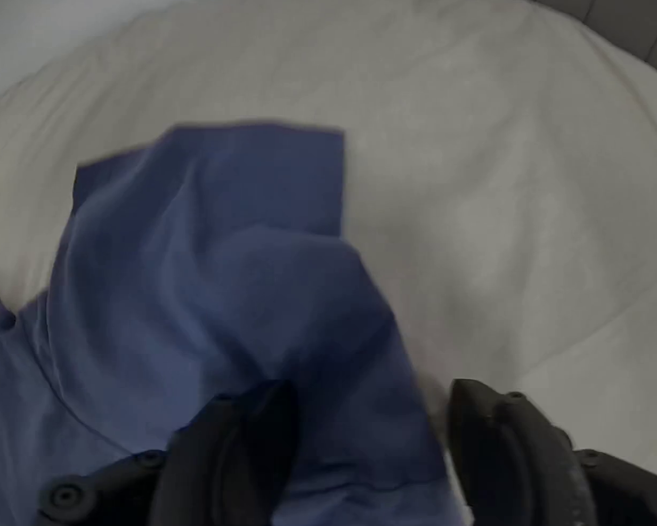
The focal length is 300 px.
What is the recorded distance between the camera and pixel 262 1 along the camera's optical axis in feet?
0.921

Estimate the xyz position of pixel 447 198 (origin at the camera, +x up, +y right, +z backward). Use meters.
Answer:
(0.029, 0.053, -0.127)

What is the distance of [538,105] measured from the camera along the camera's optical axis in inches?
6.11

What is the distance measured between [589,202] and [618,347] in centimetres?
8.1

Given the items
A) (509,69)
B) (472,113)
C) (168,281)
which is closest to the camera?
(168,281)

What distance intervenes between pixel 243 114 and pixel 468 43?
0.656ft

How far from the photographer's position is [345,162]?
5.52 inches

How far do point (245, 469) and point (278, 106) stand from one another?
17.4 centimetres

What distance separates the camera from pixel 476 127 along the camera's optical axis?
14.6 cm

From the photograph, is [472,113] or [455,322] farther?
[472,113]

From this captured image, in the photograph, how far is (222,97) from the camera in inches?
6.78

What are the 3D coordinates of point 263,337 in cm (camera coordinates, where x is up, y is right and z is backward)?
(-2.9, -2.6, -11.4)

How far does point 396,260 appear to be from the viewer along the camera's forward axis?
0.385 feet

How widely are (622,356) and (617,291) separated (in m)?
0.033

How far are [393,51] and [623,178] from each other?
0.189 meters

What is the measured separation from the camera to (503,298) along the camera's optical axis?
4.22 inches

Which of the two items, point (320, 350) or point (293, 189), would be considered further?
point (293, 189)

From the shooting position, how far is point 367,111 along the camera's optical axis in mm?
155

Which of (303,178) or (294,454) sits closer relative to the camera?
(294,454)

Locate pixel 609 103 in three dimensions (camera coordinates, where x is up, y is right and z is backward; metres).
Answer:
(0.140, 0.238, -0.157)

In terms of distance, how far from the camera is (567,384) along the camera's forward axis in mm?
90

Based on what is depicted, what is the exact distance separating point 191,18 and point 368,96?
31.5 centimetres

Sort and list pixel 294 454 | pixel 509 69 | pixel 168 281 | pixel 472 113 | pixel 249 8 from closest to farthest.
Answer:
pixel 294 454 → pixel 168 281 → pixel 472 113 → pixel 509 69 → pixel 249 8
